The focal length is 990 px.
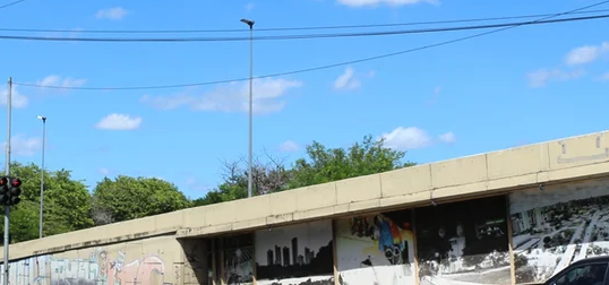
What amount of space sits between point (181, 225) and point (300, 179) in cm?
2647

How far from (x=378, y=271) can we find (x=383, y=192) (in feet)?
9.57

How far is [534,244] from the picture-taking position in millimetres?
27329

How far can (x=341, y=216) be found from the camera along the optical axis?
3195cm

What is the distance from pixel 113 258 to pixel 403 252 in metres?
16.5

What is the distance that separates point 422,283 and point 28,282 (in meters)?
26.5

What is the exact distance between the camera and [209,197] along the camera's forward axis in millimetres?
74924

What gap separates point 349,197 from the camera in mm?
30961

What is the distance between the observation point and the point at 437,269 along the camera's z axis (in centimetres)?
2967

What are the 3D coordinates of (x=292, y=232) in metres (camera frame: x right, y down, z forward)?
(-0.42, 3.12, 34.03)

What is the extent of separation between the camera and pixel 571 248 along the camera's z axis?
26.6 meters

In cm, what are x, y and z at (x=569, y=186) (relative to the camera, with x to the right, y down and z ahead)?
(708, 118, 2649)

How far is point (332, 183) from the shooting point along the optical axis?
31.5 m

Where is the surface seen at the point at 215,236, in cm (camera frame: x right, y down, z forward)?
(-341, 362, 3753)

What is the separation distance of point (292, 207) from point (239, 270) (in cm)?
493

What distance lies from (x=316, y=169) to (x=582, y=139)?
133ft

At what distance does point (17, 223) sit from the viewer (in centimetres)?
7873

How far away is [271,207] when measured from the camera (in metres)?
33.7
